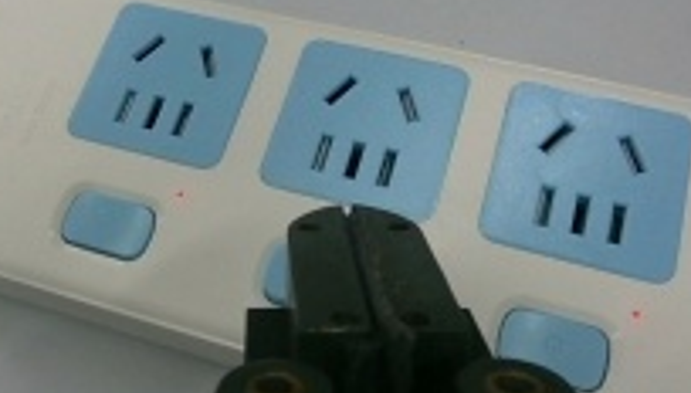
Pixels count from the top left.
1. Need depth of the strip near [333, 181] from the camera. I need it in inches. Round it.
6 inches
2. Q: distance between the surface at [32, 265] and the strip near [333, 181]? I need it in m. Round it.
0.06 meters
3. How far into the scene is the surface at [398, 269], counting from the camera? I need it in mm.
92 millimeters
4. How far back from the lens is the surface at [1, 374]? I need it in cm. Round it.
16 centimeters
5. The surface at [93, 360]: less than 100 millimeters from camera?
no
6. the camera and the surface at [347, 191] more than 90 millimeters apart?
yes
